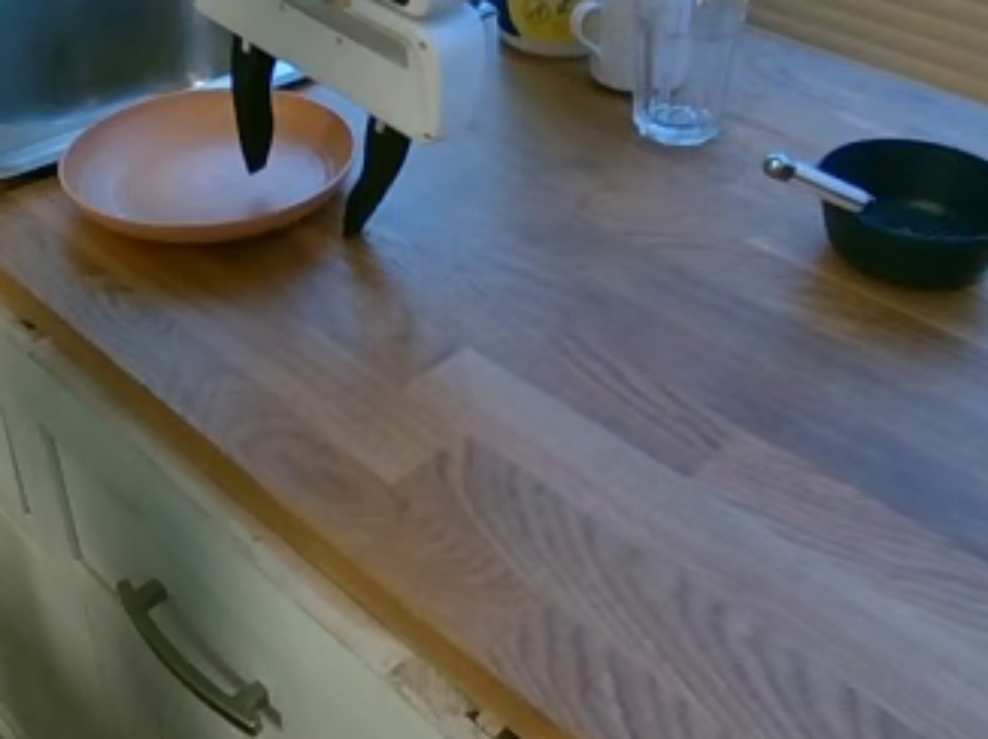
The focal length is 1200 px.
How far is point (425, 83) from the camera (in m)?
0.64
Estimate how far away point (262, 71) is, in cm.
72.9
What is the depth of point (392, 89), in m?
0.66
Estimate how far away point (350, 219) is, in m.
0.73
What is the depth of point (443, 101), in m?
0.64
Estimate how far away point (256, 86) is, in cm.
73.8
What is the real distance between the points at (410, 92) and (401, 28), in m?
0.04
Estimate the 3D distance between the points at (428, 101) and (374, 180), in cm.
8.1
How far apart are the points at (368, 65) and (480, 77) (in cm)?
6.3
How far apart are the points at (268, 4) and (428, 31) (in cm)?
12.4
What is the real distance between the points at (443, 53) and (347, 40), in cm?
7.2
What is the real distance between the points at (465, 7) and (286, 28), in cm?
12.1
